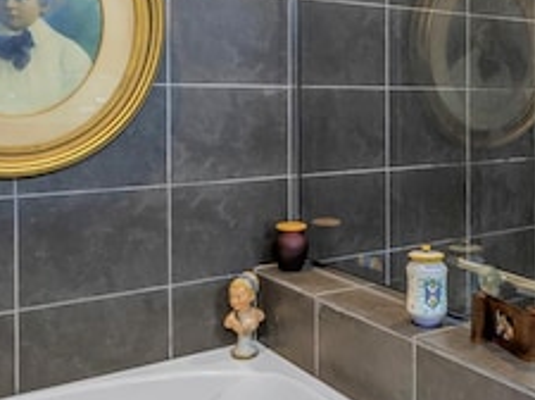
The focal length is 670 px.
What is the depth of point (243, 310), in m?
1.83
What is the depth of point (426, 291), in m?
1.50
